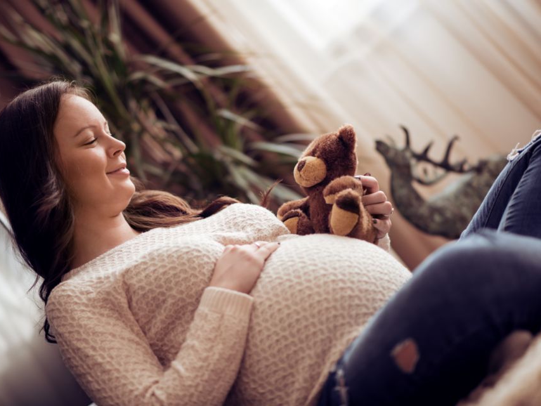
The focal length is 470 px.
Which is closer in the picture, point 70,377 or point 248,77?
point 70,377

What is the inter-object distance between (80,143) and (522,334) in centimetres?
81

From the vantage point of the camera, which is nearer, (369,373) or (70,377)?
(369,373)

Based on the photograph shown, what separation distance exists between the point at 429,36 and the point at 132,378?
178 centimetres

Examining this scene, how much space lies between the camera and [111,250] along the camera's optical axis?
2.96 ft

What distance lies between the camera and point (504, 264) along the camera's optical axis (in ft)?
1.69

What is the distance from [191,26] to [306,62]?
0.53m

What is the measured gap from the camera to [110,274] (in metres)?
0.81

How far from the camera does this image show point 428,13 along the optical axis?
191 cm

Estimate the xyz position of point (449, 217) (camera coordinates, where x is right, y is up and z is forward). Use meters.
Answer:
(0.60, -0.05, 1.57)

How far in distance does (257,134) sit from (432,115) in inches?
29.1

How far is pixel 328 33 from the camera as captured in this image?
2047mm

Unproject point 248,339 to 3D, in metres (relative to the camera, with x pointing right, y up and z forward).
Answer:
(-0.03, -0.20, 0.71)

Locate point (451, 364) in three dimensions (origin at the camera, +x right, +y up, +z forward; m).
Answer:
(0.20, -0.18, 0.53)

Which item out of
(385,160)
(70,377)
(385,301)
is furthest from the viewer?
(385,160)

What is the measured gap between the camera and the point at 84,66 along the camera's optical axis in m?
1.66

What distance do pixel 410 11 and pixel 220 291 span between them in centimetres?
165

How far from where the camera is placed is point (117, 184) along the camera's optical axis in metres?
0.93

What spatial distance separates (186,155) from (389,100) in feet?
3.08

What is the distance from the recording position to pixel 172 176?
1.73 meters

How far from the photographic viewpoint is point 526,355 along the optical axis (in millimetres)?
487

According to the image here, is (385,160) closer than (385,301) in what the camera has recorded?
No

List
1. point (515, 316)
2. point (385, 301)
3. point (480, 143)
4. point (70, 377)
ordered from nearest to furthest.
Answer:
point (515, 316) → point (385, 301) → point (70, 377) → point (480, 143)
